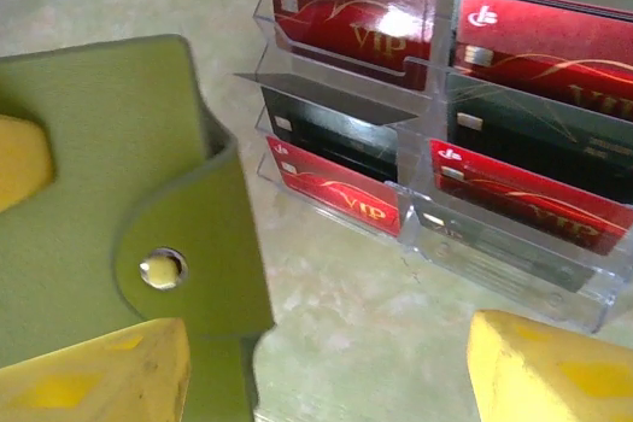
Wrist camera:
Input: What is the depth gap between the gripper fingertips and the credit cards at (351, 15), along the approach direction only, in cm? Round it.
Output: Around 16 cm forward.
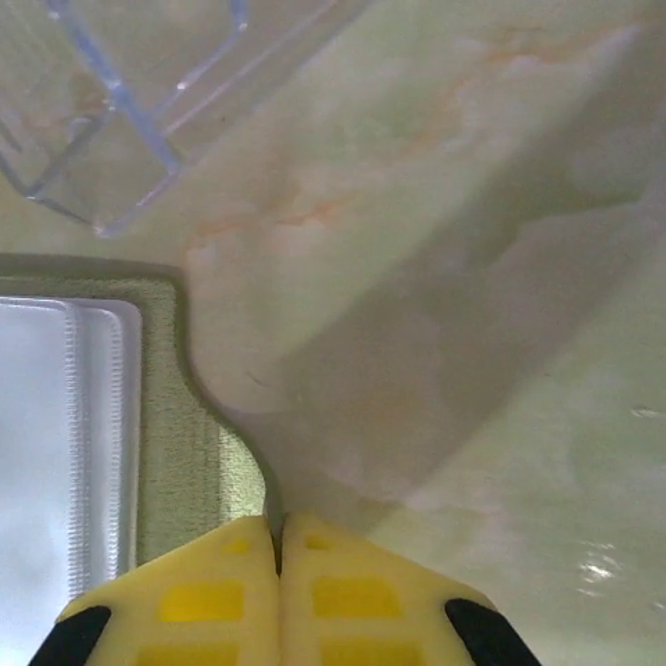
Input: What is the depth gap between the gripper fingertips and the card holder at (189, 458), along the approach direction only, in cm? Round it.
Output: Around 2 cm forward.
